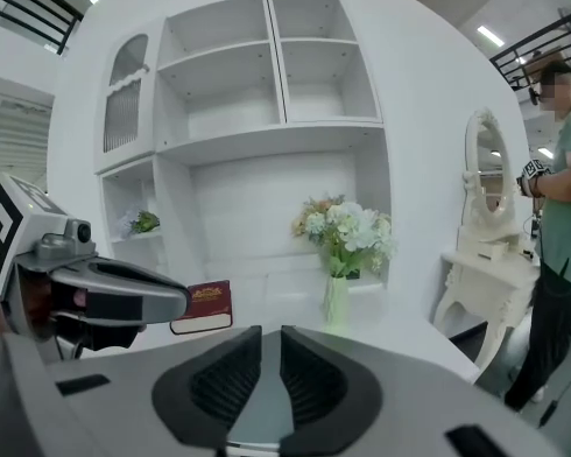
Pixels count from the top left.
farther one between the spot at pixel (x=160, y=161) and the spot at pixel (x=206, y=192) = the spot at pixel (x=206, y=192)
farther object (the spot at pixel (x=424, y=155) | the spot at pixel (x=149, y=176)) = the spot at pixel (x=424, y=155)
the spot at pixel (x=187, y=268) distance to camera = 58.5 cm
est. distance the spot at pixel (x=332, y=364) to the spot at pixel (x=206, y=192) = 77.8 cm
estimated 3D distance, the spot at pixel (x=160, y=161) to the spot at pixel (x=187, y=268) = 39.0 cm
